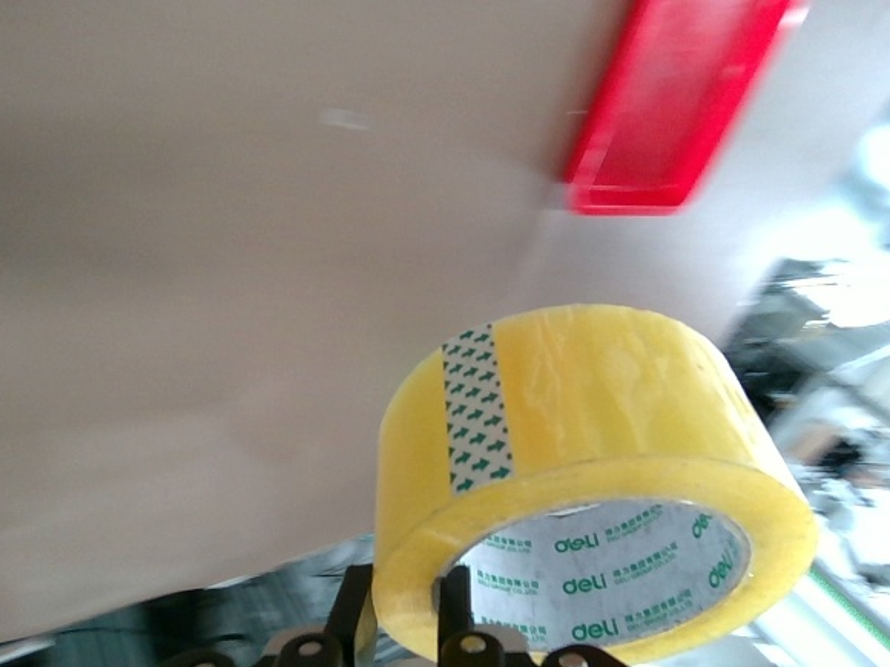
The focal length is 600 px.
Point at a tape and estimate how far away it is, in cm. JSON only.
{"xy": [579, 453], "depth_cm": 11.4}
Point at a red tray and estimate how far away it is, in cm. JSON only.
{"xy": [688, 60], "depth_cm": 67.4}
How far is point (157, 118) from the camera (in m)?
0.402
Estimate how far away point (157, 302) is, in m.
0.488
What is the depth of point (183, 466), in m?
0.626
